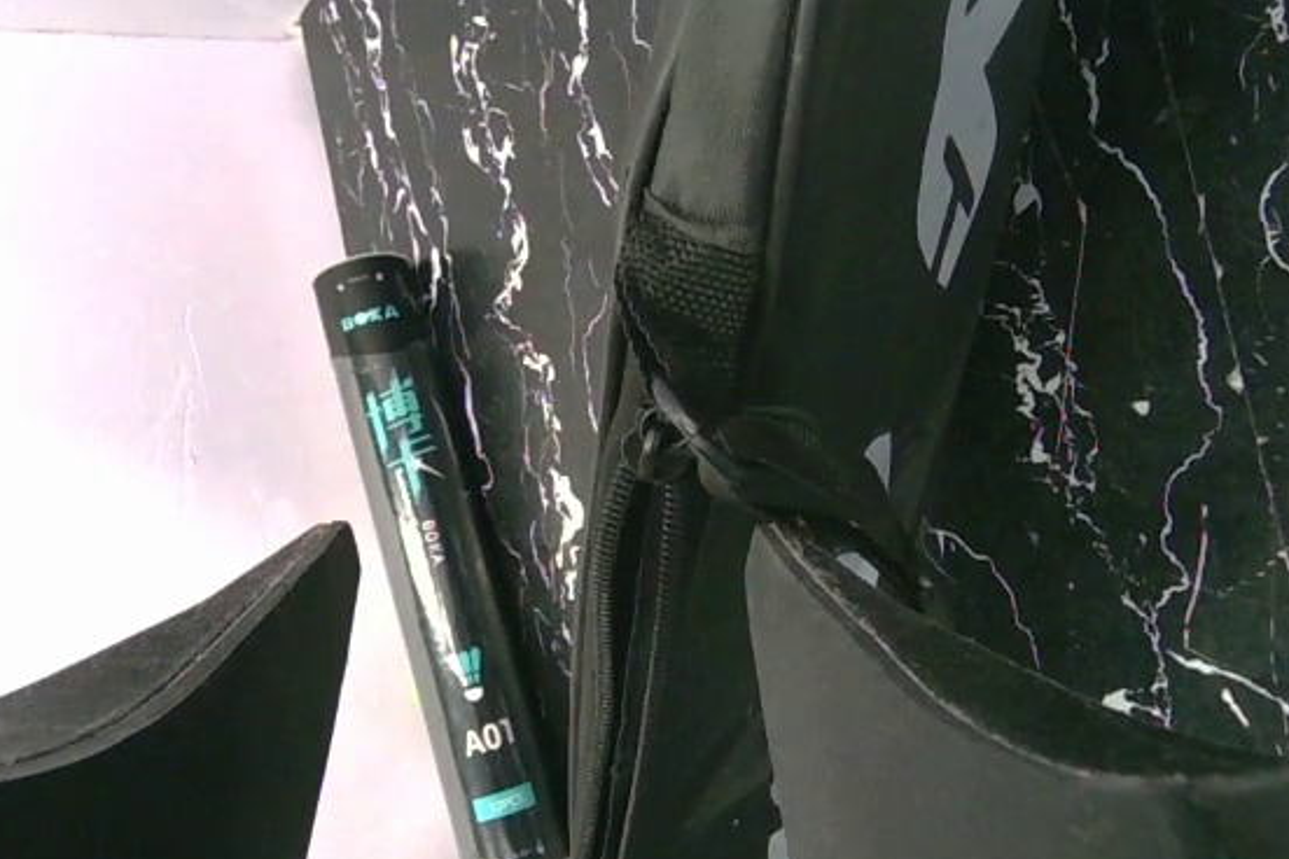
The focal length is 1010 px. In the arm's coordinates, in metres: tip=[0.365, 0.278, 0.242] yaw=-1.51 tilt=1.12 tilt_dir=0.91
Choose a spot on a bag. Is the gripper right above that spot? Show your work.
Bag: pixel (729, 407)
Going straight down, the gripper lands at: (695, 521)
Gap right in the image ~ 0.000 m
Gap up in the image ~ 0.018 m
Image right, in the arm's axes = (cos(yaw), sin(yaw)) = (cos(-1.51), sin(-1.51)) = (0.061, -0.998)
Image up, in the arm's axes = (-sin(yaw), cos(yaw)) = (0.998, 0.061)
Move = gap right * image right + gap up * image up = 0.000 * (0.061, -0.998) + 0.018 * (0.998, 0.061) = (0.018, 0.001) m
Goal = tip + move = (0.365, 0.278) + (0.018, 0.001) = (0.383, 0.279) m
Length of the move = sqrt(0.018**2 + 0.001**2) = 0.018 m
Lined up (within 0.02 m)? 0.018 < 0.02, so yes
